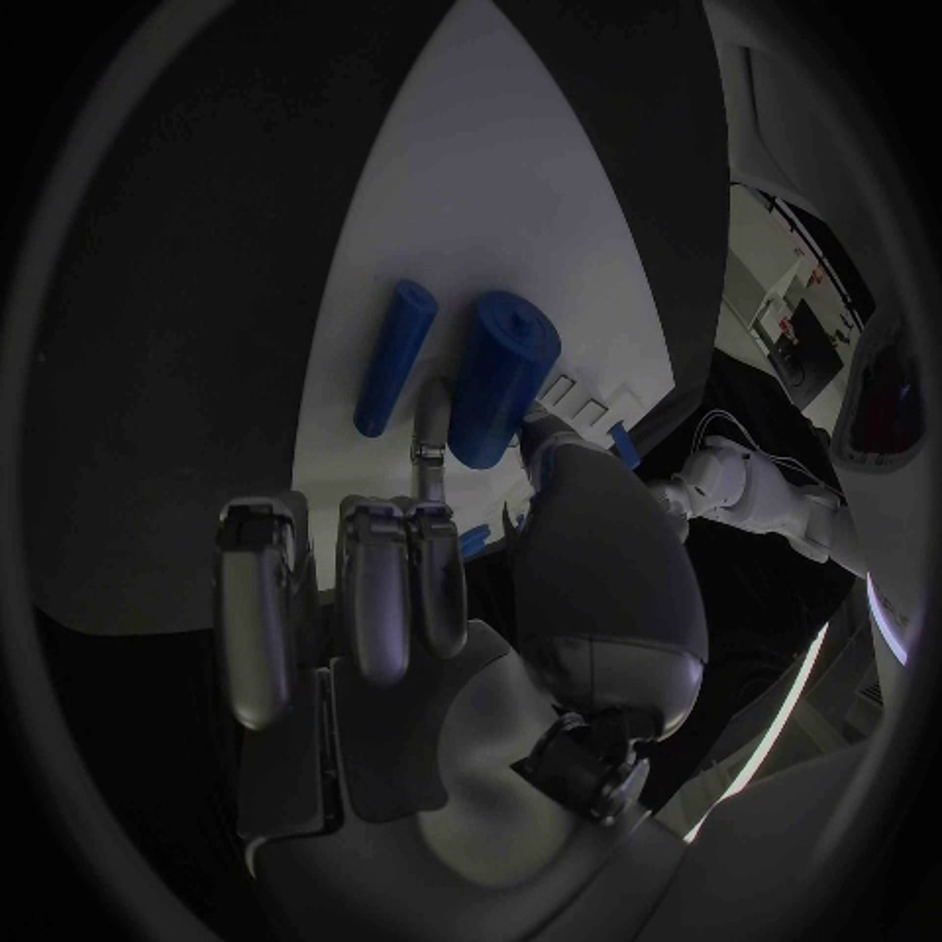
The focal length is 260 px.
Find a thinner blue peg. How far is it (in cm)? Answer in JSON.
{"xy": [391, 352], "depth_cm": 7.5}
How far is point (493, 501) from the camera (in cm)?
28.9
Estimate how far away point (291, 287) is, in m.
0.061
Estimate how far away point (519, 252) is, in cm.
7.9
